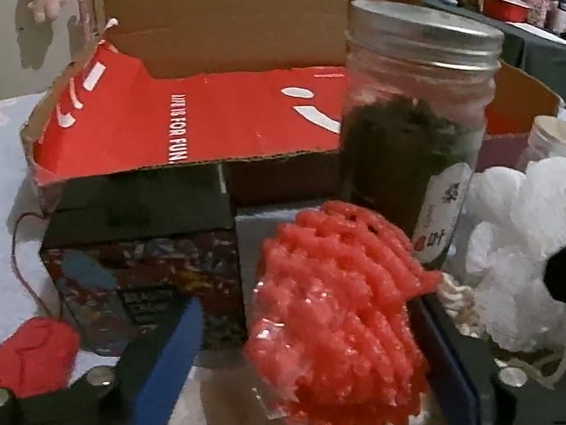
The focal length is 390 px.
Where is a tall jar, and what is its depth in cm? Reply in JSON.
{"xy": [422, 68], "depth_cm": 11.0}
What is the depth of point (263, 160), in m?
0.194
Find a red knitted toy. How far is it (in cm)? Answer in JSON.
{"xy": [330, 339], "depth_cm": 8.8}
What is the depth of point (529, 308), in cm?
11.4
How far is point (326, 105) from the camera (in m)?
0.352
